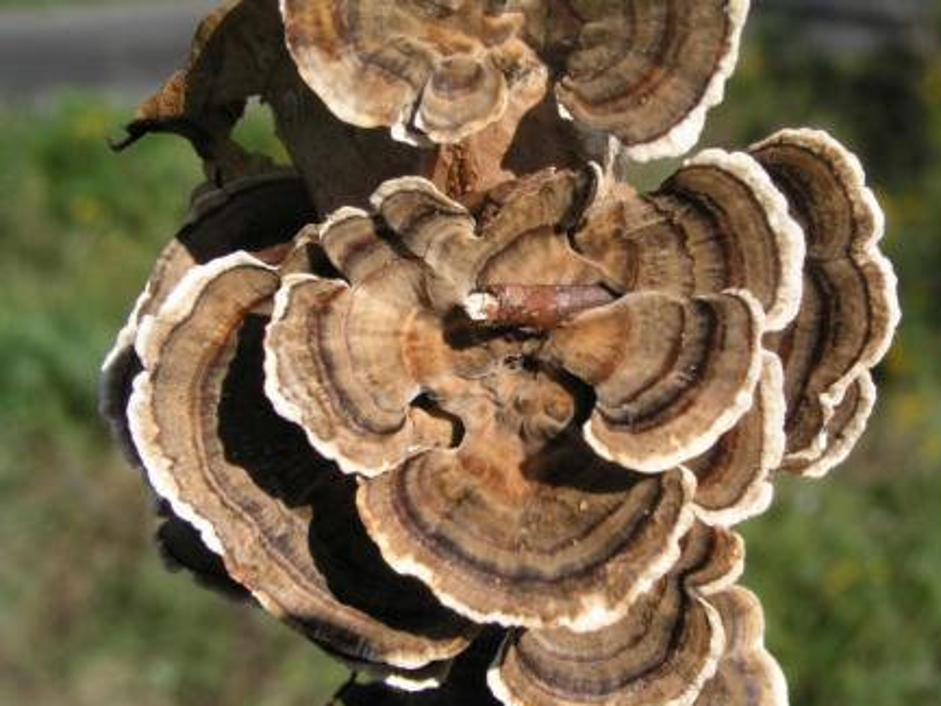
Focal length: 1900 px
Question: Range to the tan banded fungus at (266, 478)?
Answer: about 266 millimeters

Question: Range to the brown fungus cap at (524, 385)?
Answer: about 256 millimeters

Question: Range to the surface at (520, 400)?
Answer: about 256 millimeters

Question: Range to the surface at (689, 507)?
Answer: about 256 millimeters

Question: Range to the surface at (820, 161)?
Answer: about 273 millimeters

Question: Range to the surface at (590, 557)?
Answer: about 255 millimeters

